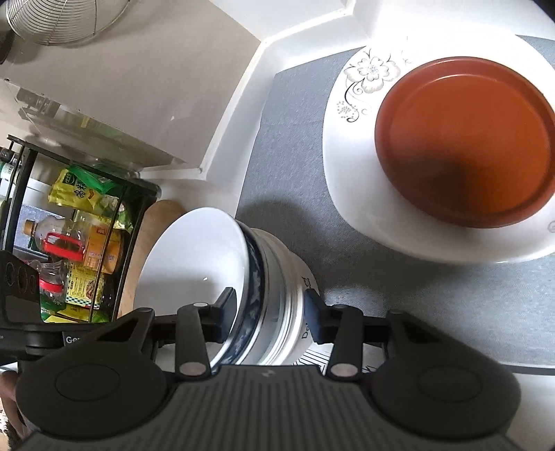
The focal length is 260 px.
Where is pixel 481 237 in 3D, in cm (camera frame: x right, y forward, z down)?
(11.9, 11.1, 0.4)

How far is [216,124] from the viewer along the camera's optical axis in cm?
30.2

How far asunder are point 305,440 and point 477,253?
13.2 cm

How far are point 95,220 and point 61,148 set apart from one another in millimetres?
212

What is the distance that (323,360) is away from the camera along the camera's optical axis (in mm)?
161

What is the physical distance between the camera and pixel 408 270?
16.1 centimetres

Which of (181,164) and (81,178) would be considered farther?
(81,178)

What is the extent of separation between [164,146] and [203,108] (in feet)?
0.23

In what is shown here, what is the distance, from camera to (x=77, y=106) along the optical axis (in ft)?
0.60

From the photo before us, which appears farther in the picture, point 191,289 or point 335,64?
point 335,64

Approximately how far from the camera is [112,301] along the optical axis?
50.5cm

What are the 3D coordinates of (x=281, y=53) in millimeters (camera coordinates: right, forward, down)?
(16, 313, -258)

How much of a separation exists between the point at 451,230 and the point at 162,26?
13.57 inches

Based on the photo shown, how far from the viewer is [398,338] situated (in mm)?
68

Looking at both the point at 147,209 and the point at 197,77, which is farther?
the point at 147,209

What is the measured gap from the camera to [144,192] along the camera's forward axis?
20.60 inches

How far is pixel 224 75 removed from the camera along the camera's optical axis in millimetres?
288
